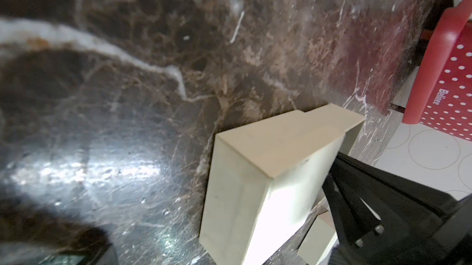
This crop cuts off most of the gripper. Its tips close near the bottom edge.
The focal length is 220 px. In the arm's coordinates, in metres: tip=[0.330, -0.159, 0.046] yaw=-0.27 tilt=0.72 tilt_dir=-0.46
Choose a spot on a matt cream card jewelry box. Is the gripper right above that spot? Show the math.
Matt cream card jewelry box: pixel (249, 181)
Going straight down, the gripper lands at: (177, 204)
Offset right in the picture ≈ 0.024 m
Offset up in the picture ≈ 0.022 m
Picture right, in the arm's axes = (cos(yaw), sin(yaw)) = (cos(-0.27), sin(-0.27)) = (0.964, -0.267)
Picture up, in the arm's axes = (-sin(yaw), cos(yaw)) = (0.267, 0.964)
Move = offset right × picture right + offset up × picture up = 0.024 × (0.964, -0.267) + 0.022 × (0.267, 0.964) = (0.029, 0.015) m
Target = tip + move = (0.330, -0.159) + (0.029, 0.015) = (0.359, -0.144) m
Distance to move = √(0.029² + 0.015²) = 0.033 m
Lined up (within 0.02 m)? 0.033 ≥ 0.02, so no
